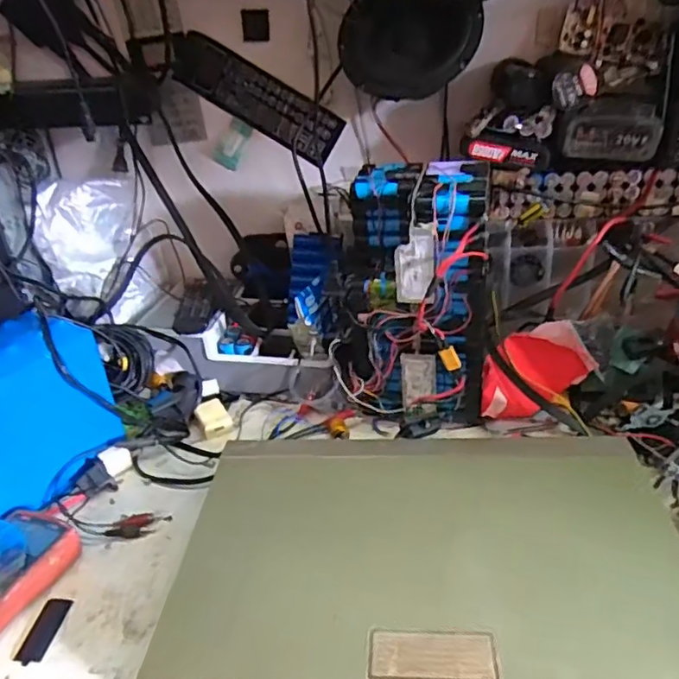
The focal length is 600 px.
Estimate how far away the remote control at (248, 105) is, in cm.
79.5
